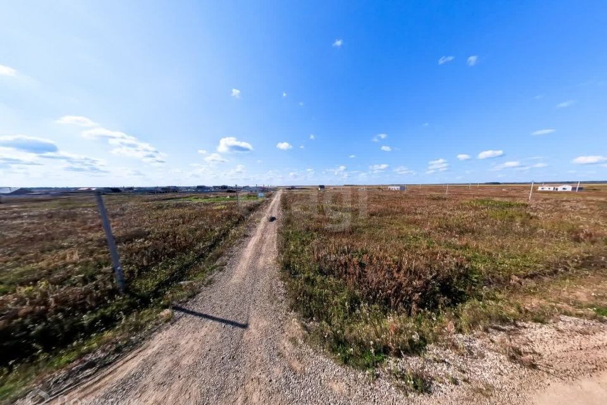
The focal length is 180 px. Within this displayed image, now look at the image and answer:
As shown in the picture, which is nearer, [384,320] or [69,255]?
[384,320]

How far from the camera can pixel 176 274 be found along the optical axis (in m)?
7.77

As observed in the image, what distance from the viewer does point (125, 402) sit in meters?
3.24

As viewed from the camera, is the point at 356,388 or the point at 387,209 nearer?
the point at 356,388

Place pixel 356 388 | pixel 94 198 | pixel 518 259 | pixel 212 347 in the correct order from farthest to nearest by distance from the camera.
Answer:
1. pixel 518 259
2. pixel 94 198
3. pixel 212 347
4. pixel 356 388

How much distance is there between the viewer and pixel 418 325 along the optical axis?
16.2ft

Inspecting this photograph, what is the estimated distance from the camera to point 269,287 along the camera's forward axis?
22.2 ft

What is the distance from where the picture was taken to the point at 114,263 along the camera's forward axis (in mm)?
6375

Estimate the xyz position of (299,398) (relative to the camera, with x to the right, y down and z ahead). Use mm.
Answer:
(-73, 3504, 3182)

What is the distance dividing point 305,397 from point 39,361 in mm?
5866

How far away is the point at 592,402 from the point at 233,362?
6509 mm

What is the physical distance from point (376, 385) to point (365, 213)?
17.6 m

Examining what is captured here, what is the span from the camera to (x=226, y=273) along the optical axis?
7941mm

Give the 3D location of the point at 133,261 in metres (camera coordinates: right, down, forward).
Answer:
(-8.09, 2.79, 8.49)

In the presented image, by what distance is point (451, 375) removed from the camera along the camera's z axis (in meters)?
3.52

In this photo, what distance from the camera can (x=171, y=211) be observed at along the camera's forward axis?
74.8 ft

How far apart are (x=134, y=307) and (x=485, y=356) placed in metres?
9.57

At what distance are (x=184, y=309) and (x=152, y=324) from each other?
799mm

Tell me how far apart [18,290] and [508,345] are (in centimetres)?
1462

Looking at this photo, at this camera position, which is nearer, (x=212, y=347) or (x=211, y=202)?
(x=212, y=347)

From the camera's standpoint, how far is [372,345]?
4207 millimetres

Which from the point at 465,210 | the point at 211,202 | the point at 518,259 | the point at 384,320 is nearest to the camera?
the point at 384,320

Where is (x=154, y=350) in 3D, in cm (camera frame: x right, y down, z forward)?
(-351, 350, 421)
